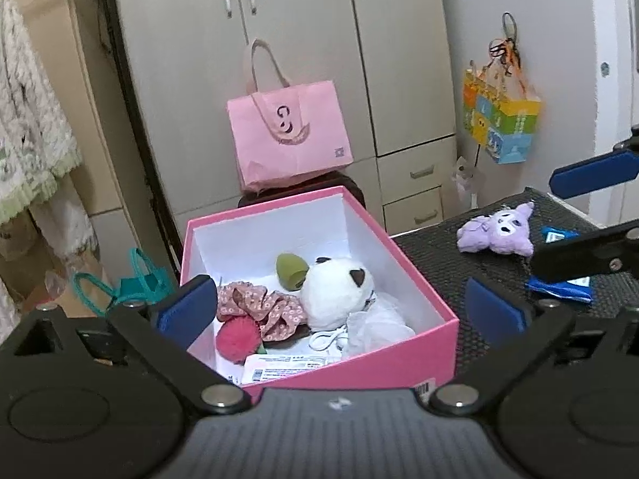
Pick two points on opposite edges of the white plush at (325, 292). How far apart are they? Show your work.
Actual size ≈ 8.0 cm
Opposite edges: (299, 302), (372, 277)
Apparent size = sqrt((372 - 299)^2 + (302 - 277)^2) = 77 px
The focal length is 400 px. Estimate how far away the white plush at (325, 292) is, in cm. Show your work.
Distance = focal length * actual size / apparent size = 400 * 8.0 / 77 = 41.6 cm
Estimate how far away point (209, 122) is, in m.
1.12
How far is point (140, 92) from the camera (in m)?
1.02
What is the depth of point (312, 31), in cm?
114.5
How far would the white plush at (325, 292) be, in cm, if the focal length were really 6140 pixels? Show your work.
Distance = focal length * actual size / apparent size = 6140 * 8.0 / 77 = 637.9 cm
